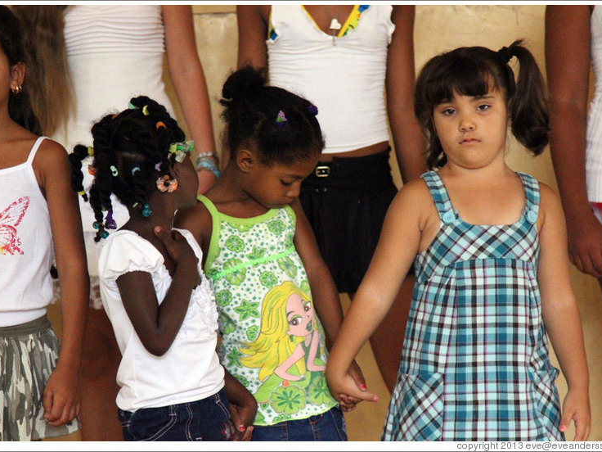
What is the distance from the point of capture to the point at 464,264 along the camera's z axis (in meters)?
4.27

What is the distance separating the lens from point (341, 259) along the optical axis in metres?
5.34

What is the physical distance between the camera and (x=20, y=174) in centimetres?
436

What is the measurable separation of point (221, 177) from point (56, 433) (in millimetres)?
896

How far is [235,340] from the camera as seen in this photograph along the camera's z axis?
175 inches

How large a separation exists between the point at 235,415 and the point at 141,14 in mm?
1780

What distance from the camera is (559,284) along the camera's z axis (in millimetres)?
4406

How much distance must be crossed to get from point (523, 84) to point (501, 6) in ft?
7.65

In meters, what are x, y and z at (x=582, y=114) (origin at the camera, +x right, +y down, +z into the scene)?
(0.96, -0.38, 5.34)

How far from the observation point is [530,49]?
22.4 feet

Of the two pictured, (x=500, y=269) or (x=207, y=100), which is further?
(x=207, y=100)

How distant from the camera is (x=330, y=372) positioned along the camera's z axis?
4398mm

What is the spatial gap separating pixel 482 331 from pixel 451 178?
50 cm

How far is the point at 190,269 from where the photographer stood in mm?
4064

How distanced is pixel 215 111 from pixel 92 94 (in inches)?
62.4

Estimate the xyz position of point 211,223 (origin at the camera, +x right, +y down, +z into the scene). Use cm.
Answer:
(-25, -1, 445)

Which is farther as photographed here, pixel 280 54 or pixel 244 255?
pixel 280 54

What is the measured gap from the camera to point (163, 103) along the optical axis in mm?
5507

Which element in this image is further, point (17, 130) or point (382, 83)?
point (382, 83)

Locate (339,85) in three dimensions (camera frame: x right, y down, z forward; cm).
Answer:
(13, -48, 537)

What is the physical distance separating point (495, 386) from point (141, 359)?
3.07 feet
